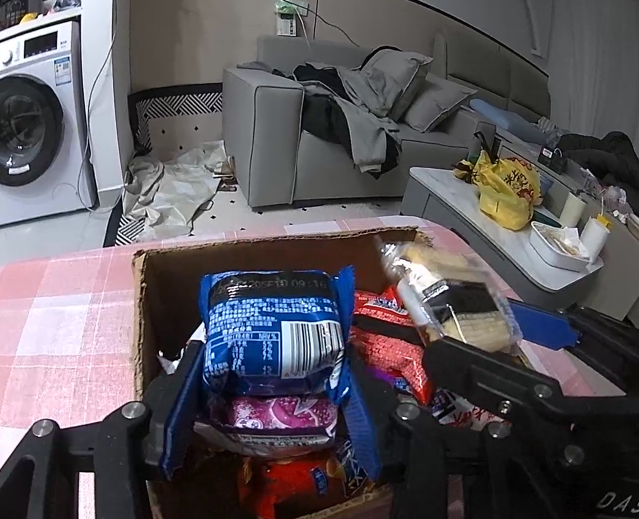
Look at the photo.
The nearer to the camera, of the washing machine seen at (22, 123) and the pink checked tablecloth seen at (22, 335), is the pink checked tablecloth.
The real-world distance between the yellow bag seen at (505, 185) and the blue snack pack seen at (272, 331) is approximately 117.5 centimetres.
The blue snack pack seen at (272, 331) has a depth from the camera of 10.4 centimetres.
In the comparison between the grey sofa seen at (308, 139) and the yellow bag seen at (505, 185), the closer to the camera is the yellow bag.
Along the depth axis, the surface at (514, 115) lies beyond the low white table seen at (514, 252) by 159.6 centimetres.
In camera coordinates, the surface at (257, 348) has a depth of 10.0 centimetres.
